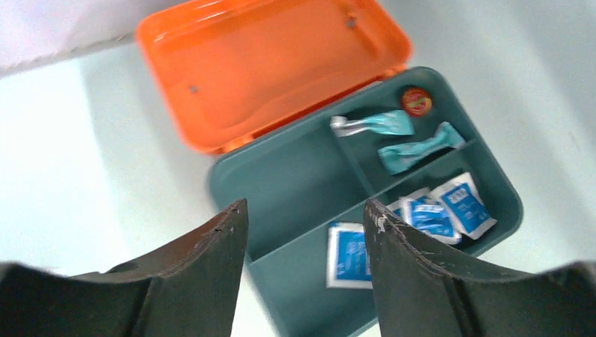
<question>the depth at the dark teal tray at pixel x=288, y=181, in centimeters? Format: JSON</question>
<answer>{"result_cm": 26.4}</answer>
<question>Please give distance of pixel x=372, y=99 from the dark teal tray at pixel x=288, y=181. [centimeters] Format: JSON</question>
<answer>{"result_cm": 10.1}</answer>
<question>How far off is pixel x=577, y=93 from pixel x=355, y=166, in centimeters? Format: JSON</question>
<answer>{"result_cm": 39.6}</answer>
